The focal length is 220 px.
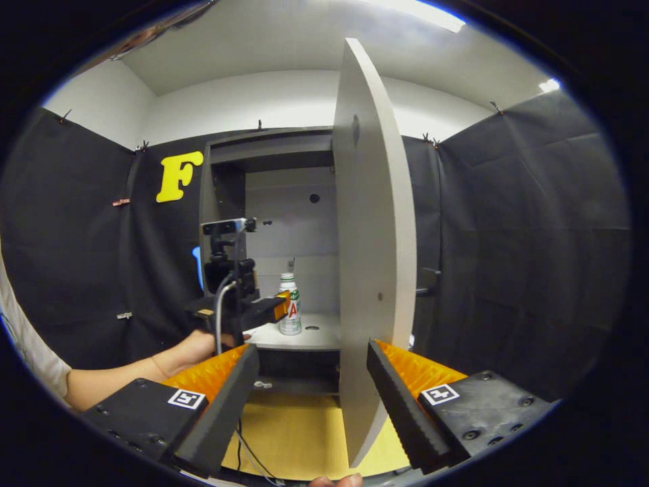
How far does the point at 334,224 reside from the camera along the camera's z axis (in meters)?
0.743

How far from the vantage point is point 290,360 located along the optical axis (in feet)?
2.203

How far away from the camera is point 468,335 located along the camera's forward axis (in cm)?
69.4

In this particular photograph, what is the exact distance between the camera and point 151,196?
2.543 feet

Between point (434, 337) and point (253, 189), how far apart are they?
1142 millimetres

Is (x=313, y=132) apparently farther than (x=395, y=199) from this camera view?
Yes

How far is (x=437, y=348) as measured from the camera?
0.869 meters

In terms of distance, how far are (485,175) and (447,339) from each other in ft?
2.738

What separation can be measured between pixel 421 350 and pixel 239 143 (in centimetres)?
126.8

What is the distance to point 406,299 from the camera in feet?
0.382

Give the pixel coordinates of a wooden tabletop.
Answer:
(295,433)

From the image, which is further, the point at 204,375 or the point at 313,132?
the point at 313,132

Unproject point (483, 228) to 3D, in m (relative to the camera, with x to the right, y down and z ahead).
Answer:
(0.630, -0.069, 0.688)

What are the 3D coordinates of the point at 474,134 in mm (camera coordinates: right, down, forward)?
(646, -526, 638)

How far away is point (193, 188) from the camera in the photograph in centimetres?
80.1

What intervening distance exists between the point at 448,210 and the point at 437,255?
0.250 m

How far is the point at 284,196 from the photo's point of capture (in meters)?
0.732

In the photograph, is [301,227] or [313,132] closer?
[313,132]
